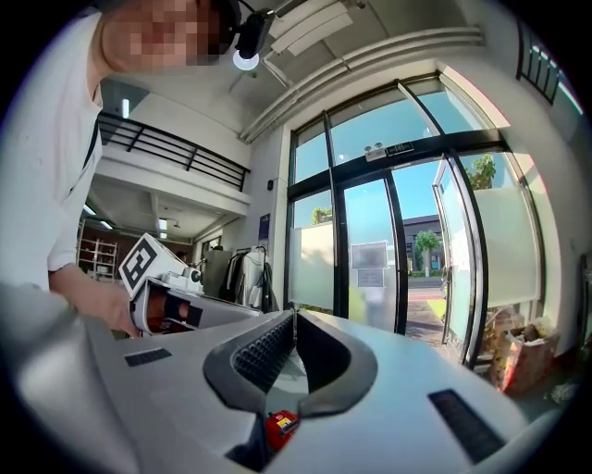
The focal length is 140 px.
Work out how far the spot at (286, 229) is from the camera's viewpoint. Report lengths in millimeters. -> 2237 mm
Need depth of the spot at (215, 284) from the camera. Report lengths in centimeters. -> 237.4 cm
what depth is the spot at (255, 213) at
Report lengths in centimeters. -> 246.2 cm
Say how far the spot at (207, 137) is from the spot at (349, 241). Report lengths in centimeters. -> 334.5 cm
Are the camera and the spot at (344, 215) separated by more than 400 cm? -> no
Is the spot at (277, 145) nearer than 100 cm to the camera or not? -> no
